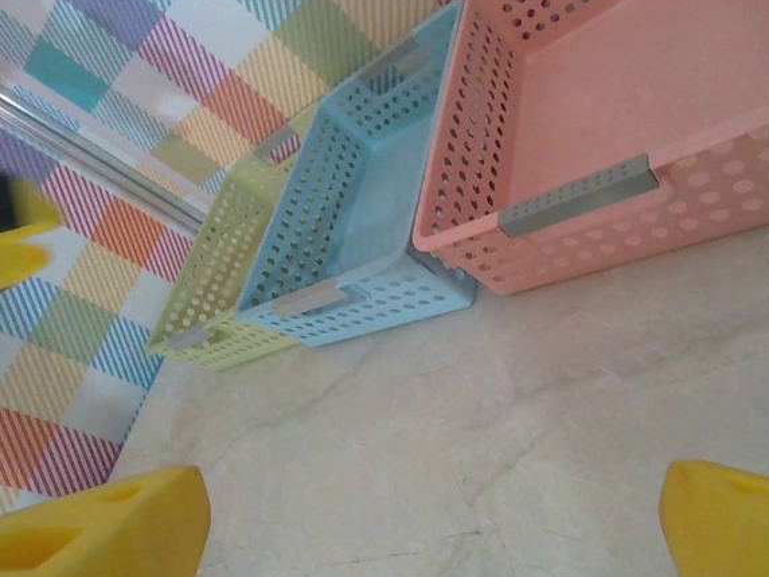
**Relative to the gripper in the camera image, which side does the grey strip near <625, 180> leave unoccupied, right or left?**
left

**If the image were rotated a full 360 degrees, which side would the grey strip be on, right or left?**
right

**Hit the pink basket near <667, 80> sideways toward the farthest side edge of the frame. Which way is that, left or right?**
left

